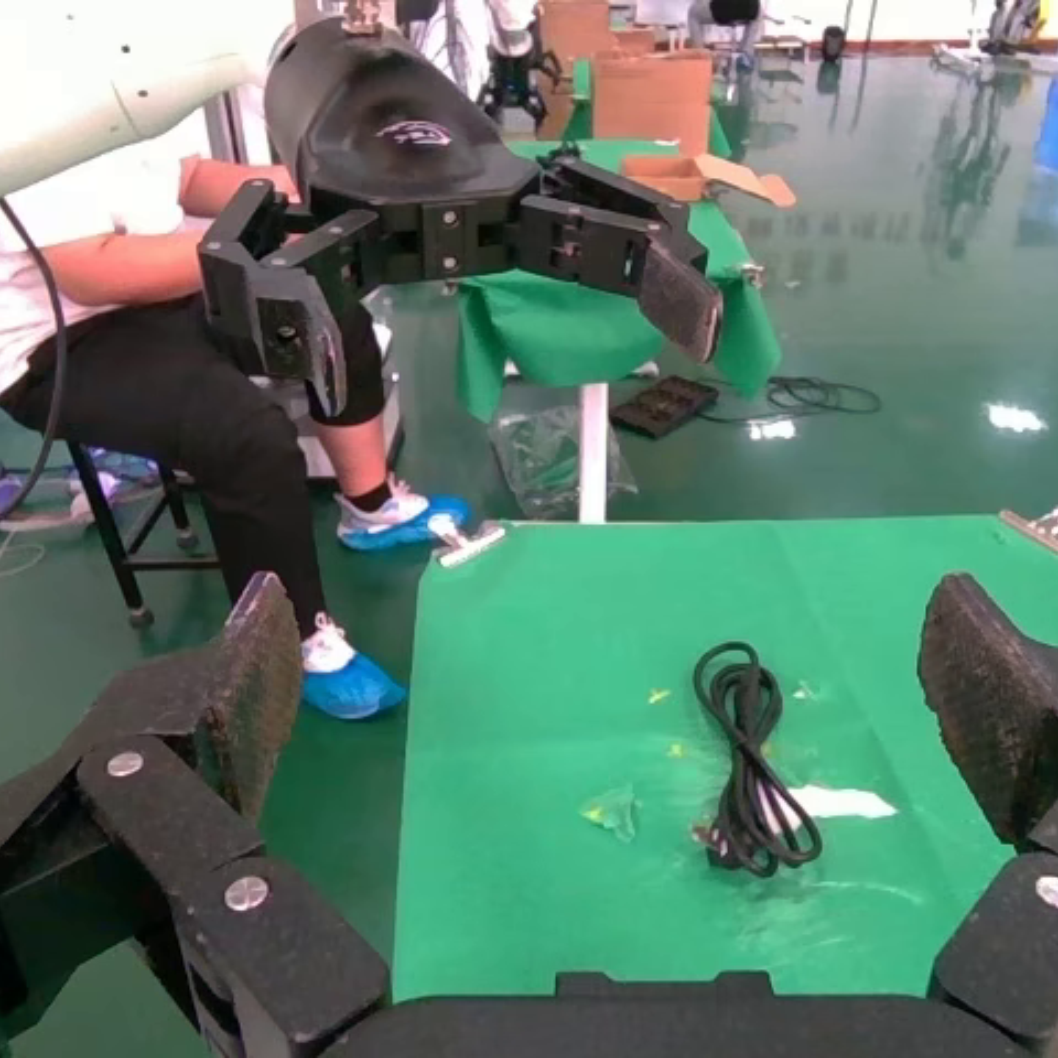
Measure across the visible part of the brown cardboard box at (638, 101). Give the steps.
Physical size ≈ 35.8 cm
Edge pixels: (594, 101), (708, 101)
Apparent size = 708 - 594 = 114 px
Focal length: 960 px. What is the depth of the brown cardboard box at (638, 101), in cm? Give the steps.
Depth = focal length * physical size / apparent size = 960 * 35.8 / 114 = 301.5 cm
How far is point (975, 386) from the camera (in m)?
2.72
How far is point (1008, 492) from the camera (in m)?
2.27
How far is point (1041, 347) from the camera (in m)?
2.91
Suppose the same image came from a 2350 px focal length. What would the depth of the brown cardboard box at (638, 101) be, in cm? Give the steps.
Depth = focal length * physical size / apparent size = 2350 * 35.8 / 114 = 738.0 cm
